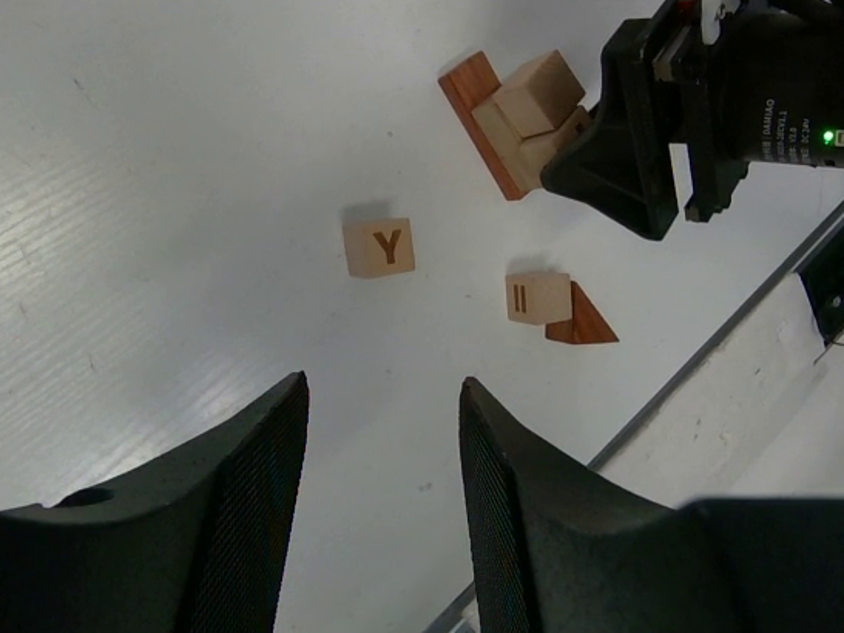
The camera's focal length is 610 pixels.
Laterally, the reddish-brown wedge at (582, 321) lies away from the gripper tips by 5 inches to the right.
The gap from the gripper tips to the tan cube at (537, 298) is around 10 inches.
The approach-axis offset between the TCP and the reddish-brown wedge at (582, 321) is 7 inches.
